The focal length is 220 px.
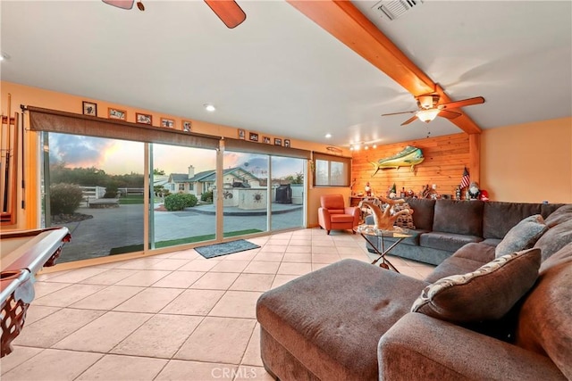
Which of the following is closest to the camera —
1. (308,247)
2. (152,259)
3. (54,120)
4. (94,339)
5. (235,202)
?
(94,339)

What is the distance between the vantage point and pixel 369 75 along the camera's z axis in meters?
2.25

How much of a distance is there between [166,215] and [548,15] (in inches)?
203

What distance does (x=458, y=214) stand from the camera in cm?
311

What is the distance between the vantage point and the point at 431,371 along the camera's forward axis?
2.07 feet

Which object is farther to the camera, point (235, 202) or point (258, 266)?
point (235, 202)

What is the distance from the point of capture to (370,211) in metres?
2.63

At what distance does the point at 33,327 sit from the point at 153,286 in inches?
33.2

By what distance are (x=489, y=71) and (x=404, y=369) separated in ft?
9.43

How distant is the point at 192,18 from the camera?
1517 millimetres

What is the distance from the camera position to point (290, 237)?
4.57 meters

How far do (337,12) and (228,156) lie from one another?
3.29 metres

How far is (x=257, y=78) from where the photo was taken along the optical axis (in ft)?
7.66

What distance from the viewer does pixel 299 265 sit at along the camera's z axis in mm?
2969

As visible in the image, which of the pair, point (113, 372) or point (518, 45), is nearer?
point (113, 372)

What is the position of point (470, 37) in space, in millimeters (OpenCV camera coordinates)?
(1445, -1197, 1688)

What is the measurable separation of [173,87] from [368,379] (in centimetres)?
306

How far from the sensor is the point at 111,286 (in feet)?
7.63

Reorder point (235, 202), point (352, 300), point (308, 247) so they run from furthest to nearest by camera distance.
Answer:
point (235, 202) → point (308, 247) → point (352, 300)

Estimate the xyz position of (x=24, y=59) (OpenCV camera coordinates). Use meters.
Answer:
(-2.38, -1.20, 1.97)

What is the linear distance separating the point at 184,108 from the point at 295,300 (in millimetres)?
3116

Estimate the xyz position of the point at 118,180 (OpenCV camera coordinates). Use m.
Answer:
(-2.53, -0.15, 3.25)

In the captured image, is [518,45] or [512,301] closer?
[512,301]
